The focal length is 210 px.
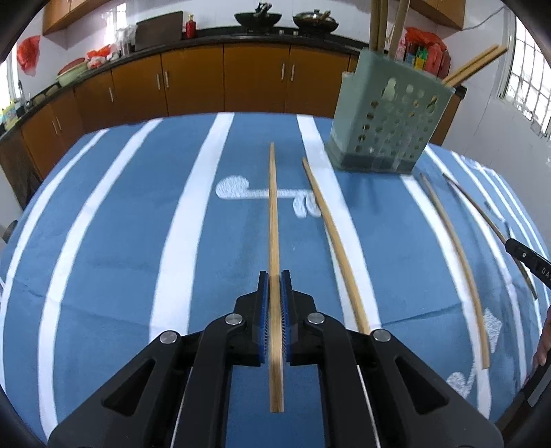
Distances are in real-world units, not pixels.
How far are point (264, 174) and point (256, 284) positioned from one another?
0.393ft

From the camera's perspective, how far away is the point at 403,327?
0.124m

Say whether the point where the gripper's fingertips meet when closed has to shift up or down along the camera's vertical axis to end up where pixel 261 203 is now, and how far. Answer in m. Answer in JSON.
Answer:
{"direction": "up", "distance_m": 0.053}

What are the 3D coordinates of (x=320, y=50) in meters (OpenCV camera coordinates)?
(0.264, -1.014, 0.918)

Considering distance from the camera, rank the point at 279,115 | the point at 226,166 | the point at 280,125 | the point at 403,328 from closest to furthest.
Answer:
the point at 403,328 → the point at 226,166 → the point at 280,125 → the point at 279,115

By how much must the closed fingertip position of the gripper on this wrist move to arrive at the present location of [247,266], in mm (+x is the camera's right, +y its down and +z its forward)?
(-20, -4, 20)

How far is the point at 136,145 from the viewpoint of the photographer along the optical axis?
0.815 feet

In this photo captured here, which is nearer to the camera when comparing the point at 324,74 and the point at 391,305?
the point at 391,305

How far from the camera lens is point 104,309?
4.36 inches

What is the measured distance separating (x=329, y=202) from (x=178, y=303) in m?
0.156

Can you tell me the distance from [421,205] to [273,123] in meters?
0.240

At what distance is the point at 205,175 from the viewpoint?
211 mm

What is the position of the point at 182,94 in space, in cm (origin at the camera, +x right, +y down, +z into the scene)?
(-56.9, -79.1, 104.3)

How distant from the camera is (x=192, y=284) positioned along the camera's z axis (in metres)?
0.136

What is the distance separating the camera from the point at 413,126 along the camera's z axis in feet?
0.626

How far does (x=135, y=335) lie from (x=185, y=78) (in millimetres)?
1342

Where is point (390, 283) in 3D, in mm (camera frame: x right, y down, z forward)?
(92, 48, 148)

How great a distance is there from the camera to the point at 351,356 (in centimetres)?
5.4

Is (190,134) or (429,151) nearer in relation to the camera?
(190,134)

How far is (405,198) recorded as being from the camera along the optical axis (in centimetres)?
21.8

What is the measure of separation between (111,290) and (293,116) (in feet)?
1.132

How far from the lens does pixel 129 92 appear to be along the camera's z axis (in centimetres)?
92.1

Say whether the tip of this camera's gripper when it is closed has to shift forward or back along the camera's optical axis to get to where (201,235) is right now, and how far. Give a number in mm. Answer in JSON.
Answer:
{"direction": "forward", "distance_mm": 33}

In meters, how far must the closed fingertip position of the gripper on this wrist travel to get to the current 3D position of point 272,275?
0.005

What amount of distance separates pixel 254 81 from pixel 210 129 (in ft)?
3.459

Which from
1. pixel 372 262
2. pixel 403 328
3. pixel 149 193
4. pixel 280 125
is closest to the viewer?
pixel 403 328

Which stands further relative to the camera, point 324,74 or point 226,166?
point 324,74
